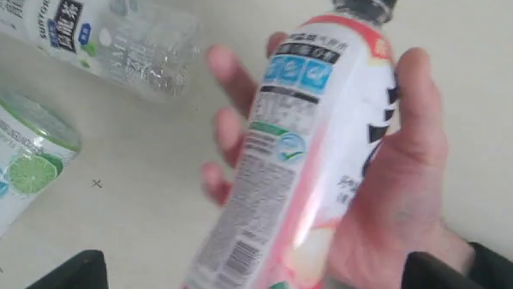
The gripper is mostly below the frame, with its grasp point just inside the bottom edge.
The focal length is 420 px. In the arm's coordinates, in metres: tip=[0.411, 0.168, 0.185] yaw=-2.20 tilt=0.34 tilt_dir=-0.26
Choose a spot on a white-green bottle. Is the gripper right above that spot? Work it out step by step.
White-green bottle: at (27, 144)
Where the gripper would land: (261, 251)
Gap right in the picture ≈ -0.170 m
Gap up in the picture ≈ 0.036 m
Picture right, in the arm's axes = (cos(yaw), sin(yaw)) = (cos(-2.20), sin(-2.20)) = (-0.589, -0.808)
Picture up, in the arm's axes = (-sin(yaw), cos(yaw)) = (0.808, -0.589)
Move = gap right × picture right + gap up × picture up = -0.170 × (-0.589, -0.808) + 0.036 × (0.808, -0.589) = (0.129, 0.116) m
New position = tip + move = (0.411, 0.168) + (0.129, 0.116) = (0.540, 0.284) m
Length of the move = √(0.129² + 0.116²) = 0.173 m
Lined up (within 0.02 m)? 0.173 ≥ 0.02, so no
